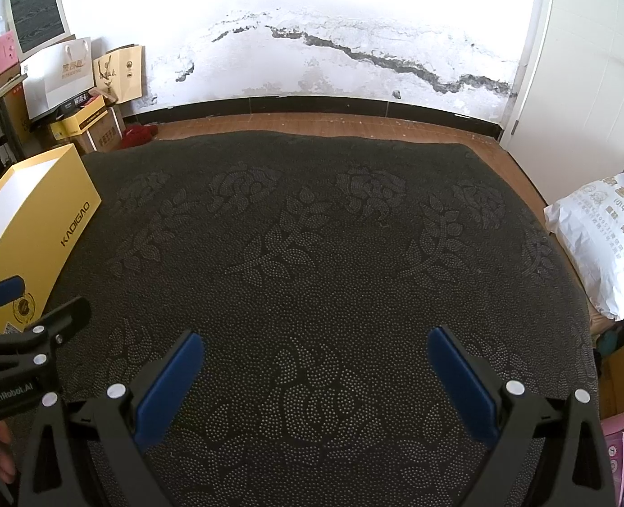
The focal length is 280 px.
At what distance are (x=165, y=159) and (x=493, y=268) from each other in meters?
0.490

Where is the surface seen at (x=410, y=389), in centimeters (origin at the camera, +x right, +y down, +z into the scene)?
(7.8, 10.8, 19.1)

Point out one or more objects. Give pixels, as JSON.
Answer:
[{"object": "white door", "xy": [586, 72]}, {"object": "white printed sack", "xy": [609, 238]}]

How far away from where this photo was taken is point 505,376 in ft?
0.621

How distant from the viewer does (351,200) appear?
32.2 centimetres

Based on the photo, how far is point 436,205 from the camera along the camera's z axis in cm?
32.3

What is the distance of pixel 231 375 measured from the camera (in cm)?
19.7

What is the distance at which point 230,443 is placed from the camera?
16.3 cm

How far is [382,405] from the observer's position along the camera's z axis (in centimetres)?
18.4

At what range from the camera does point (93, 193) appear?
0.298m

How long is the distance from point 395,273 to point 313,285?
8.1cm

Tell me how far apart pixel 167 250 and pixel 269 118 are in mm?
1372

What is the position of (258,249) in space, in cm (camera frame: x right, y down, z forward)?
(-5.4, -0.4, 27.5)

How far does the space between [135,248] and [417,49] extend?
1.582 metres

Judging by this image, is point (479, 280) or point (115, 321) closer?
point (115, 321)

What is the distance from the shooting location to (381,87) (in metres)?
1.317

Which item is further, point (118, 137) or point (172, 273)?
point (118, 137)

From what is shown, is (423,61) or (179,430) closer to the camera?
(179,430)
